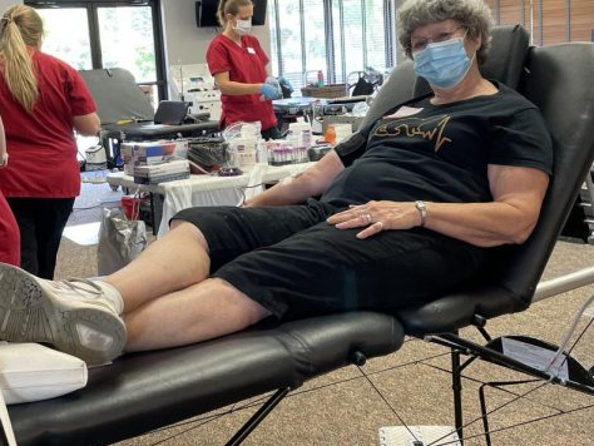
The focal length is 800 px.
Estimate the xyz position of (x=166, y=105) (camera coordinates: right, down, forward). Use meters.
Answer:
(-1.12, -1.00, 6.78)

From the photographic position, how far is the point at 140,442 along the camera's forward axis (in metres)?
2.27

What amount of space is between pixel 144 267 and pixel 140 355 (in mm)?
174

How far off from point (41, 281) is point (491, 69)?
4.09ft

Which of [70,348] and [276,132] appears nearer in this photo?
[70,348]

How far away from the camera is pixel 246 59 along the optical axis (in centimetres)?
406

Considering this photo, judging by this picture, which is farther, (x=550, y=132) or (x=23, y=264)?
(x=23, y=264)

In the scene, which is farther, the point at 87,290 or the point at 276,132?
the point at 276,132

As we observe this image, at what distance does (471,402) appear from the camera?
7.91 feet

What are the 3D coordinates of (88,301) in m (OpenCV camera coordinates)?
(-0.30, 0.11, 1.16)

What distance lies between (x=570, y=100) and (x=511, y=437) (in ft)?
3.13

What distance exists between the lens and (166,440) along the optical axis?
7.16ft

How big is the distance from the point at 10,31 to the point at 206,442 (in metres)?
1.42

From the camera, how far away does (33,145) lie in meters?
2.53

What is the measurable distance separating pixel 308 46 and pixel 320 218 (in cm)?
968

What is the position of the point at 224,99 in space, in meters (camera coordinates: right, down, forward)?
(-0.37, -0.64, 4.10)

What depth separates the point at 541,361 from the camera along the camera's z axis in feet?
5.83

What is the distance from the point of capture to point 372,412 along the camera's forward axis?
240 centimetres

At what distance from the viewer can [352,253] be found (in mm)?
1464

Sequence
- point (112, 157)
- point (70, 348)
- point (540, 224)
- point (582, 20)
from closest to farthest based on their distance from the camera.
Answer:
point (70, 348), point (540, 224), point (112, 157), point (582, 20)

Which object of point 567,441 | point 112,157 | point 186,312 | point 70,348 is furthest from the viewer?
point 112,157

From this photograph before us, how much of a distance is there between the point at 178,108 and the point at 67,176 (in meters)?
4.24

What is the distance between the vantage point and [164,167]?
3168mm
